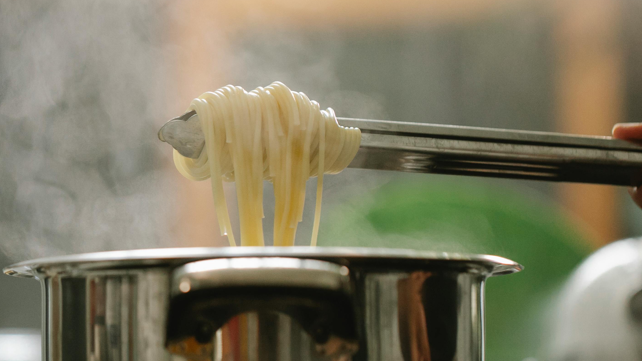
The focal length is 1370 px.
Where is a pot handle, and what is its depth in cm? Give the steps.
Pixel: (260, 293)
Edges: (170, 297), (350, 295)
Span in the image = sqrt((350 - 170)**2 + (297 - 295)**2) = 180 px
Real span ~ 7.3 cm
Depth = focal length * real span / span in the image = 1370 * 7.3 / 180 = 55.6 cm
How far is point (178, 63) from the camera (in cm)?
135.5
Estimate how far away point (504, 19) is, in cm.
131.3
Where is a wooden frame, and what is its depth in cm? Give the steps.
Pixel: (399, 6)
Edges: (176, 22), (617, 49)
Span in the image = sqrt((617 - 176)**2 + (49 - 22)**2) = 442 px
Real span ~ 42.7 cm
Depth = focal length * real span / span in the image = 1370 * 42.7 / 442 = 132.4 cm
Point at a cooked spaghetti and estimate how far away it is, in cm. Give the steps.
Pixel: (267, 155)
Edges: (175, 151), (347, 165)
Span in the image = sqrt((347 - 175)**2 + (165 - 151)**2) = 173 px
Real span ~ 9.4 cm
Depth = focal length * real span / span in the image = 1370 * 9.4 / 173 = 74.4 cm
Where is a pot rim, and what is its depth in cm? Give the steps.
Pixel: (206, 254)
Edges: (3, 269), (521, 265)
Span in the image = sqrt((521 - 3)**2 + (269 - 265)**2) = 518 px
Real span ~ 22.3 cm
Depth = focal length * real span / span in the image = 1370 * 22.3 / 518 = 59.0 cm
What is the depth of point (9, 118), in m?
1.36
